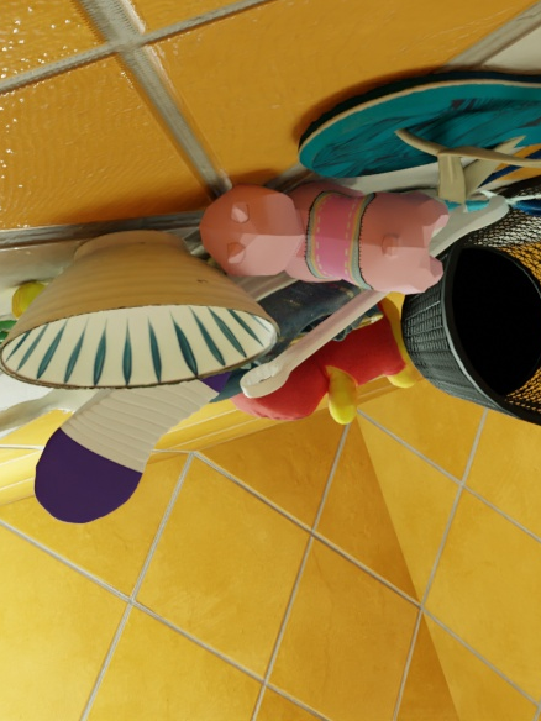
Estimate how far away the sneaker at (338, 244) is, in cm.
84.3
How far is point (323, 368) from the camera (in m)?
1.208
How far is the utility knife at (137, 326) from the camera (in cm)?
81.6
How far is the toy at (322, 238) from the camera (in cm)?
71.8
